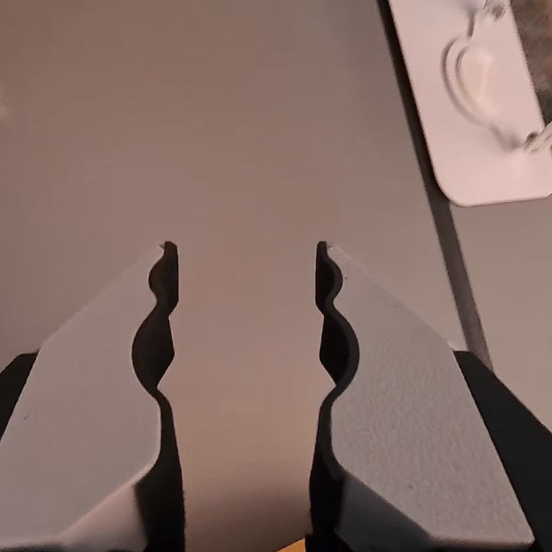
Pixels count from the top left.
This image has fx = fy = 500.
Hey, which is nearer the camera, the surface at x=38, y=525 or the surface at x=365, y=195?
surface at x=38, y=525
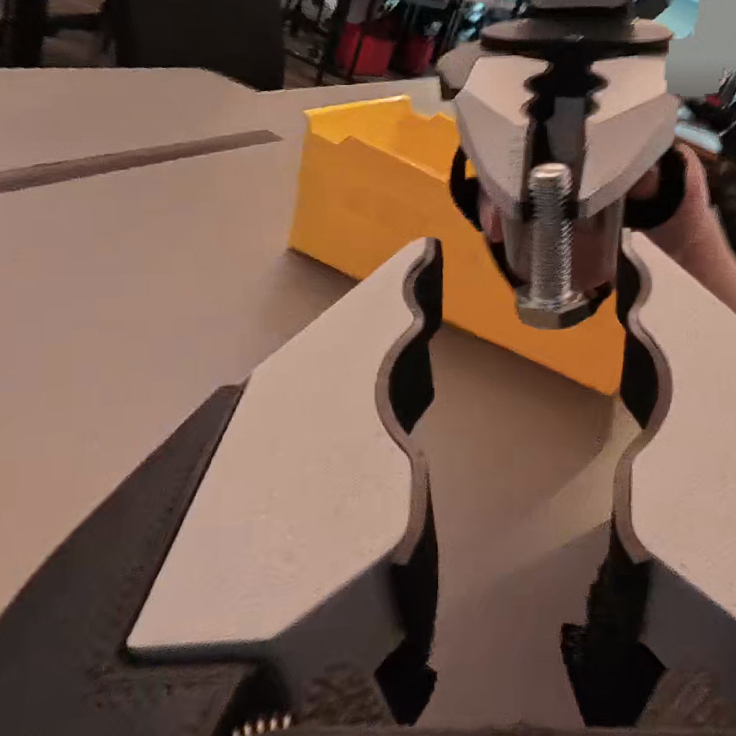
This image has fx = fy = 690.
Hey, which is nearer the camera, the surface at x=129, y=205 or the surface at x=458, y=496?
surface at x=458, y=496
